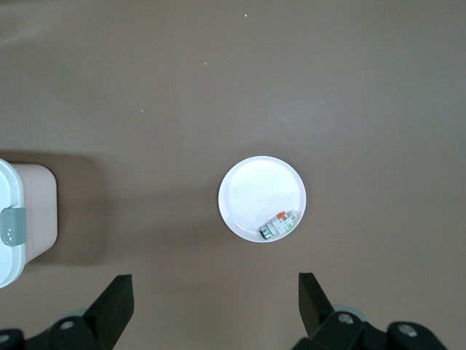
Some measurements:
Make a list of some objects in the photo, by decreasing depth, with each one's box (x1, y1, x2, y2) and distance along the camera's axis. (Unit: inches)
1. white round plate: [218, 156, 306, 243]; 23.9 in
2. small white bottle: [259, 210, 298, 240]; 22.8 in
3. white plastic container: [0, 159, 58, 288]; 20.4 in

